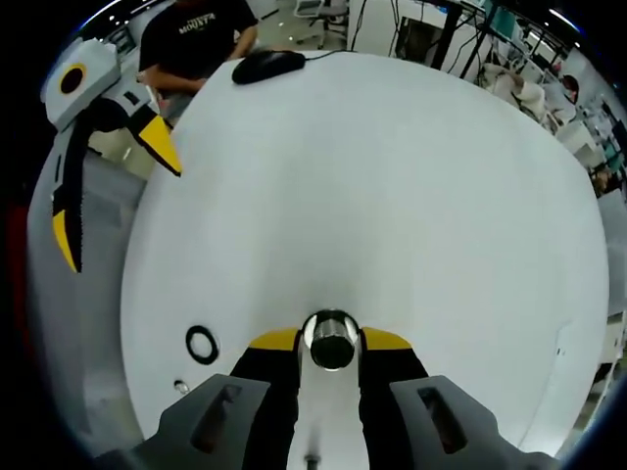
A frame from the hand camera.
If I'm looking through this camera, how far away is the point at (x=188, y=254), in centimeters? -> About 15.9 centimeters
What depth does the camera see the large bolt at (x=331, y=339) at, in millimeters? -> About 81 millimeters
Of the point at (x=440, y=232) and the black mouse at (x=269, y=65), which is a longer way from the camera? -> The black mouse at (x=269, y=65)
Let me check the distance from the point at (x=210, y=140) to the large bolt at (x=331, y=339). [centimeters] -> About 23.3 centimeters
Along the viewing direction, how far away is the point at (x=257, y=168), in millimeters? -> About 179 millimeters
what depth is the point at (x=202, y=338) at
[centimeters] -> About 13.9 centimeters
